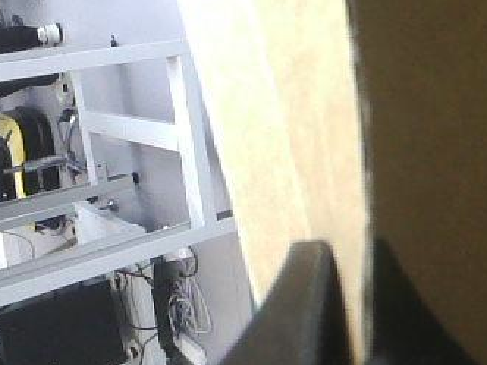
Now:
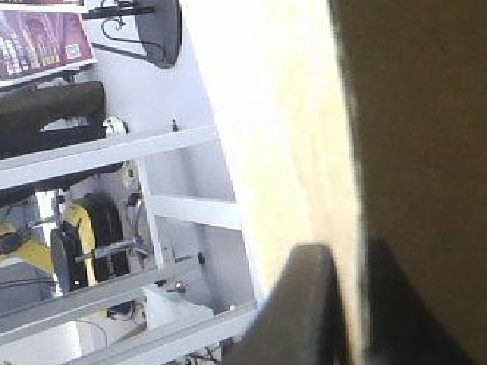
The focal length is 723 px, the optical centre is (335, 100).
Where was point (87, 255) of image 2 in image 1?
[16, 168]
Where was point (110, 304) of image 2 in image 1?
[39, 218]
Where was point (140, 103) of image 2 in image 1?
[78, 14]
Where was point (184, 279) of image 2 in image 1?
[116, 197]
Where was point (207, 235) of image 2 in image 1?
[142, 154]
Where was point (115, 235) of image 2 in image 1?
[46, 149]
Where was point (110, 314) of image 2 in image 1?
[38, 228]
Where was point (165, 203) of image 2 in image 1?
[100, 119]
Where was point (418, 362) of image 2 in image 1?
on the gripper
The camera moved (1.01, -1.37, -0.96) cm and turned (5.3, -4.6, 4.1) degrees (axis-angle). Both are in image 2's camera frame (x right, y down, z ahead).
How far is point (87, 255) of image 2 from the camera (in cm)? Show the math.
Same point in image 1: (16, 168)
Lens distortion: small
Without the rotation = (16, 168) rotated by (-5.3, 4.6, -4.1) degrees = (87, 253)
Shift in y = 253 - 255 = -2 px, too small to triangulate
Depth by eye ≈ 357.3 cm
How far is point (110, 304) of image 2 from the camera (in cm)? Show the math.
Same point in image 1: (39, 218)
Lens distortion: small
Without the rotation = (39, 218) rotated by (-5.3, 4.6, -4.1) degrees = (111, 302)
Shift in y = 302 - 304 = -2 px, too small to triangulate
Depth by eye ≈ 340.2 cm
